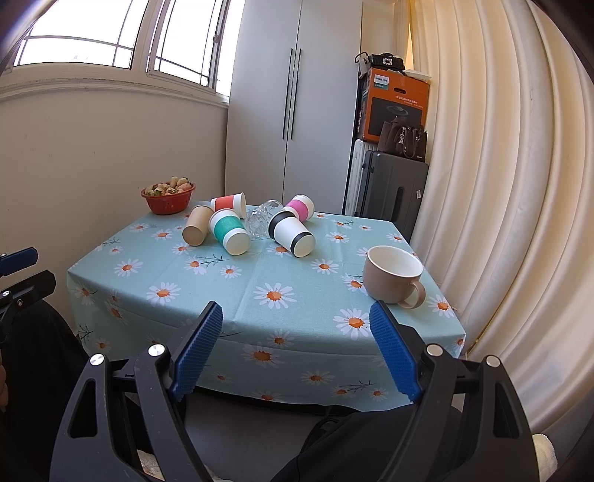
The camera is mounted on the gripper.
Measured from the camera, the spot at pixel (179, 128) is 106.1 cm away.
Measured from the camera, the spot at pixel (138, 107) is 68.2 cm away.
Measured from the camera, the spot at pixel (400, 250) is 38.3 cm away.
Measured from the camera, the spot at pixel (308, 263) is 45.4 cm away.
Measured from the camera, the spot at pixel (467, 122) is 74.8 cm away.
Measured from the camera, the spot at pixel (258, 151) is 171.0 cm away.
